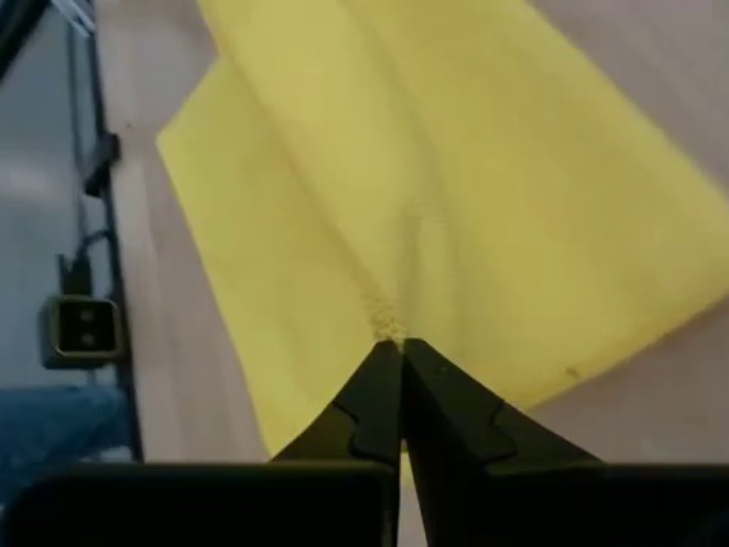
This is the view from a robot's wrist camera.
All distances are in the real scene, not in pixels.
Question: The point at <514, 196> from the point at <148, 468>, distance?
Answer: approx 17 centimetres

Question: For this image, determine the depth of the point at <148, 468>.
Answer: The depth is 3 centimetres.

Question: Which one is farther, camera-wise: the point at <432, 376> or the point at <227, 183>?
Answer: The point at <227, 183>, it's more distant.

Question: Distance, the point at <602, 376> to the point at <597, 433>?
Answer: Just about 2 centimetres.

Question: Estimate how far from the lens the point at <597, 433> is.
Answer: Maybe 17 centimetres.

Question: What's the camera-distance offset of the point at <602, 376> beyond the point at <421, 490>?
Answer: Just about 9 centimetres.

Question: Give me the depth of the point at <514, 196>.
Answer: It's 18 centimetres away.

